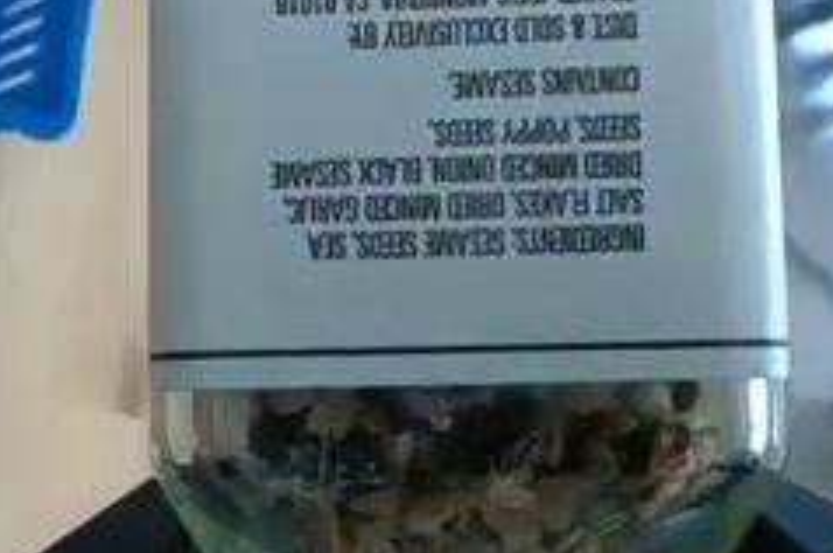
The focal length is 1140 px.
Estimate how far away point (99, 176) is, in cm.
32.6
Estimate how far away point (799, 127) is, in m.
3.253
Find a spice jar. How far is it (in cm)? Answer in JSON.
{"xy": [470, 271], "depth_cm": 7.0}
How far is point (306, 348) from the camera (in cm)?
7.1
